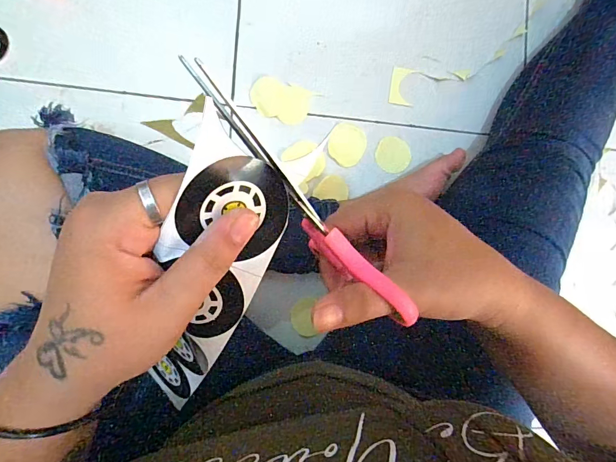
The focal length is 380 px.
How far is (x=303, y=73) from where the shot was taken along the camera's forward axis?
19.47 inches

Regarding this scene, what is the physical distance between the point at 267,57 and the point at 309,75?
58 millimetres

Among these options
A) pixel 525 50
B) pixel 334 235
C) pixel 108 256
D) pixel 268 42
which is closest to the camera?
pixel 108 256

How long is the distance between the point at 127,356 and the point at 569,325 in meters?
0.228

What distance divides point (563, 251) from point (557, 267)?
18 millimetres

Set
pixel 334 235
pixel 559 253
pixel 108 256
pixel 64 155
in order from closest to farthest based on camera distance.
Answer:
pixel 108 256 → pixel 334 235 → pixel 64 155 → pixel 559 253

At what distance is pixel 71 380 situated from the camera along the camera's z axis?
151 mm

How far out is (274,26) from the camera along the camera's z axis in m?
0.489

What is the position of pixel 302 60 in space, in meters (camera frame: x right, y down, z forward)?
(-0.008, -0.220, 0.494)

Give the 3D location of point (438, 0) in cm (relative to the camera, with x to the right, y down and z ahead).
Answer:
(17.7, -31.4, 52.2)

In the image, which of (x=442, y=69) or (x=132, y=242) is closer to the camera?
(x=132, y=242)

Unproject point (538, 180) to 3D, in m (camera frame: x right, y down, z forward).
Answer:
(0.246, -0.054, 0.408)

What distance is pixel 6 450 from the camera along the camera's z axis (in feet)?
0.656

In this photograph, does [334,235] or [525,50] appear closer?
[334,235]

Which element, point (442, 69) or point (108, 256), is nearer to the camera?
point (108, 256)

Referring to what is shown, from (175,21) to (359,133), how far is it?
0.268 meters

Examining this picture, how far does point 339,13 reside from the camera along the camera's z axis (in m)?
0.500

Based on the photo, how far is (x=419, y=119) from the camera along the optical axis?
1.688ft

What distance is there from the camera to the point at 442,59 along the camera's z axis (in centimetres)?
51.7

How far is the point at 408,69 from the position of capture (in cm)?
50.8

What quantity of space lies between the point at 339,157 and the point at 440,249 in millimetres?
315

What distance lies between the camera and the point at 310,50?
0.495m

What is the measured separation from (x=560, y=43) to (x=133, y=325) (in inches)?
22.19
